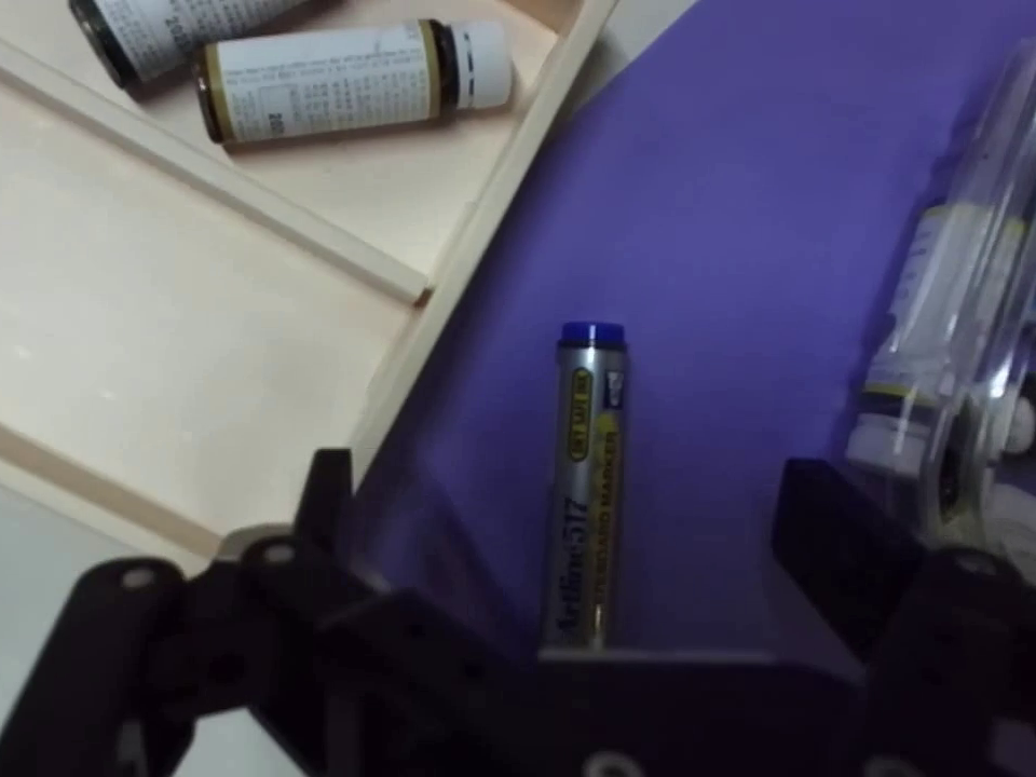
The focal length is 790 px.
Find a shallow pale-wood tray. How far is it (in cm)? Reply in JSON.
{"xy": [126, 309], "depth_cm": 21.1}
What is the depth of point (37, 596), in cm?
21.3
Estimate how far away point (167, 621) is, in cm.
10.1
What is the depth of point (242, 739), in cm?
22.1
